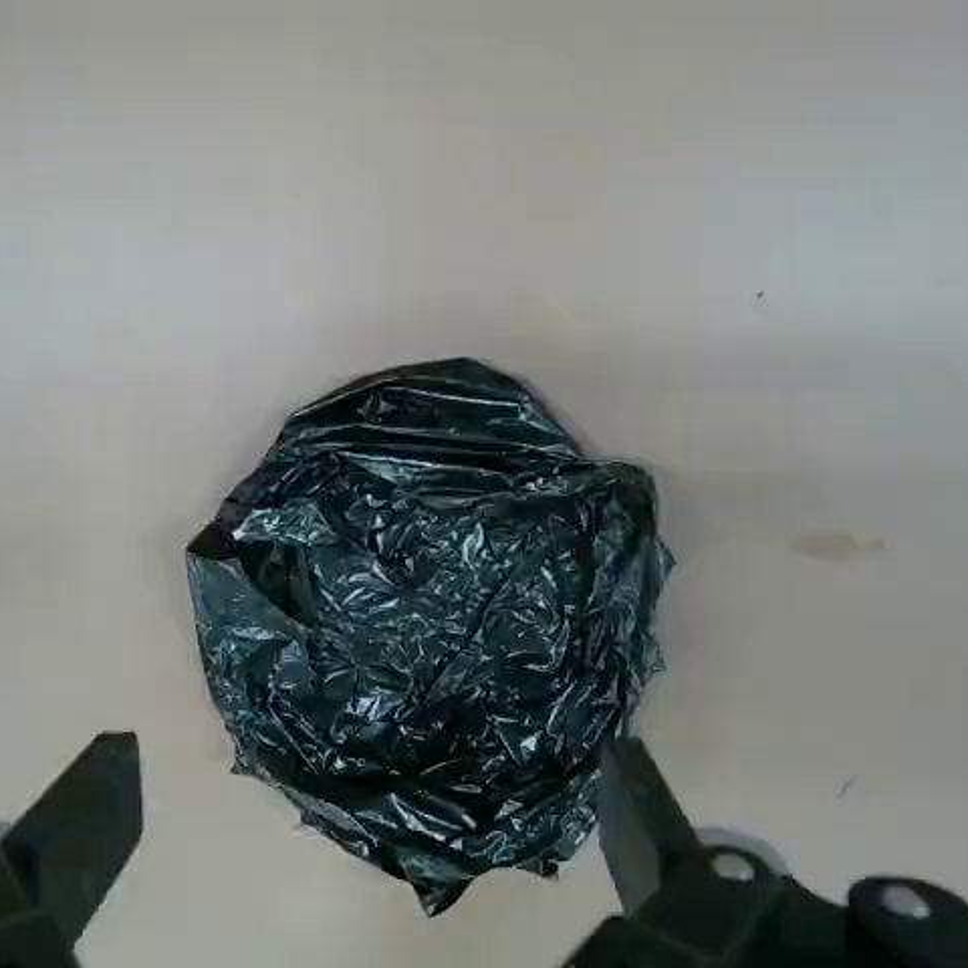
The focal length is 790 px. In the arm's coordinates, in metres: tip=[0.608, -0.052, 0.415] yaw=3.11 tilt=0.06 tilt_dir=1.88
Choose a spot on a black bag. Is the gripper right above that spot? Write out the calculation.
Black bag: at (424, 589)
Where the gripper would land: (402, 469)
Gap right in the image ≈ 0.015 m
Gap up in the image ≈ -0.092 m
Image right, in the arm's axes = (cos(yaw), sin(yaw)) = (cos(3.11), sin(3.11)) = (-1.000, 0.032)
Image up, in the arm's axes = (-sin(yaw), cos(yaw)) = (-0.032, -1.000)
Move = gap right × image right + gap up × image up = 0.015 × (-1.000, 0.032) + (-0.092) × (-0.032, -1.000) = (-0.012, 0.092) m
Target = tip + move = (0.608, -0.052) + (-0.012, 0.092) = (0.596, 0.040) m
Length of the move = √((-0.012)² + 0.092²) = 0.093 m
Lined up (within 0.02 m)? 0.093 ≥ 0.02, so no
